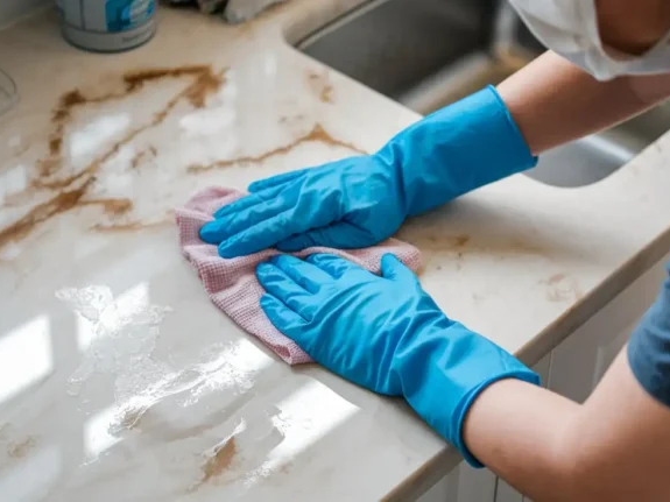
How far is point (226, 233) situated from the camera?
1.02 m

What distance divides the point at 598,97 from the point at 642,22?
0.36 meters

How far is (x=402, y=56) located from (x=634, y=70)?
2.73ft

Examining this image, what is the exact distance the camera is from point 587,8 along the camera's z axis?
0.70 meters

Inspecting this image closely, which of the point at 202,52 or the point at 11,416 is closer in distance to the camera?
the point at 11,416

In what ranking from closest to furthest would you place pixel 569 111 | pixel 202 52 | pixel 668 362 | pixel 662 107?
pixel 668 362
pixel 569 111
pixel 202 52
pixel 662 107

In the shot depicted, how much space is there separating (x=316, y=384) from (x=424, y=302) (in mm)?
119

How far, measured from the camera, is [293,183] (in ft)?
3.48

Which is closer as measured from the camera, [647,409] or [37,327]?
[647,409]

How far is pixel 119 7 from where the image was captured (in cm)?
123

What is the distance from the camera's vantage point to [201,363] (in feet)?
2.99

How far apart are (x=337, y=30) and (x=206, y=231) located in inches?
20.0

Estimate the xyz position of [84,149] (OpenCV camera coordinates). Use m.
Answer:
(-0.27, -0.11, 1.14)

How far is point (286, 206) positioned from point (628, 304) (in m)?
0.37

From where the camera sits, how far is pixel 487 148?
107 centimetres

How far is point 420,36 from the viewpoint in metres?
1.56

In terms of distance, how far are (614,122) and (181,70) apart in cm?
50

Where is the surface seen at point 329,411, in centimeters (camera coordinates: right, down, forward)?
(0, 13, 88)

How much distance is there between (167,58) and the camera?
1.27m

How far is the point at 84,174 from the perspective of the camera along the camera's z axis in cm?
111

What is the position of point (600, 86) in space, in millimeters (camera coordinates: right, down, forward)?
(262, -162, 1045)

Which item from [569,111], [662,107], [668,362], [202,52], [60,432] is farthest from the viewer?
[662,107]

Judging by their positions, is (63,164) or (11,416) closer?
(11,416)
